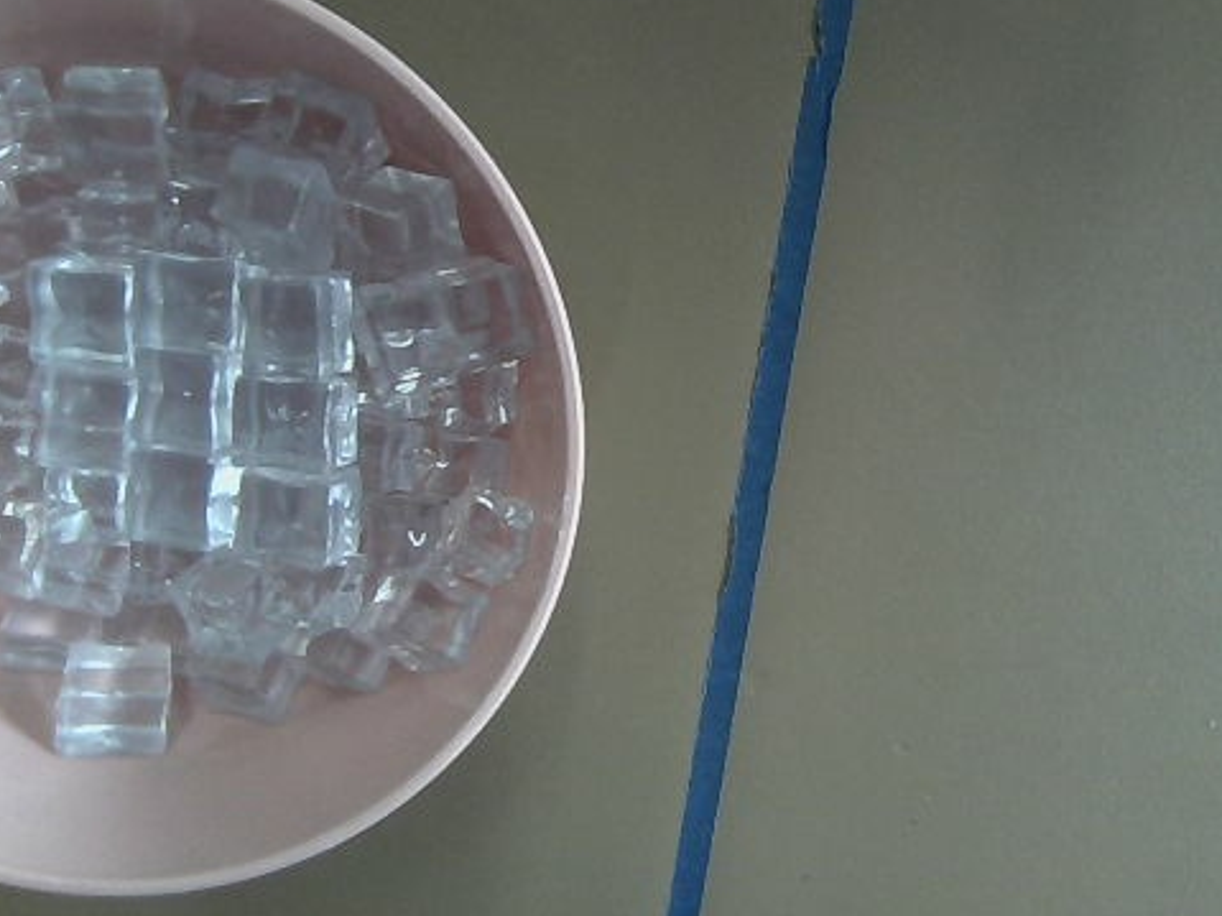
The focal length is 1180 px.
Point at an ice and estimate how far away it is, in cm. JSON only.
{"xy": [118, 687], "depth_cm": 29.6}
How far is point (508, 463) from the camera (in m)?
0.29
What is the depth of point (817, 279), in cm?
34.4
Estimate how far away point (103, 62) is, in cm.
28.2
